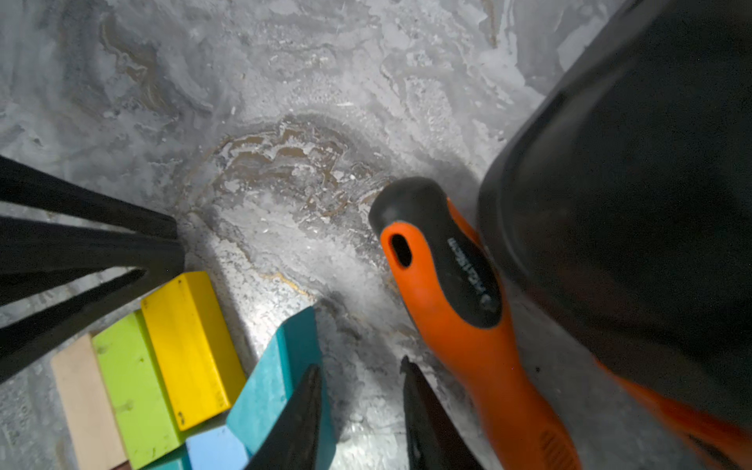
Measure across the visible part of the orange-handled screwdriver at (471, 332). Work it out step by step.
True size ≈ 2.6 cm
Edge pixels: (433, 351), (510, 315)
Size in pixels = √((510 - 433)² + (351 - 315)²) = 85 px
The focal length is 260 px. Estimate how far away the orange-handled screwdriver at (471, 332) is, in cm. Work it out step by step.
Depth = focal length · true size / size in pixels = 260 · 2.6 / 85 = 8.0 cm
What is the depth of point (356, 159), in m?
0.12
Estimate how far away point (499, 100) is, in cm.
11.0
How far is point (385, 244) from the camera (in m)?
0.09
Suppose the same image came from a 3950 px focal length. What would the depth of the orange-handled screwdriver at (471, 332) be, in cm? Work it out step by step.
Depth = focal length · true size / size in pixels = 3950 · 2.6 / 85 = 120.8 cm
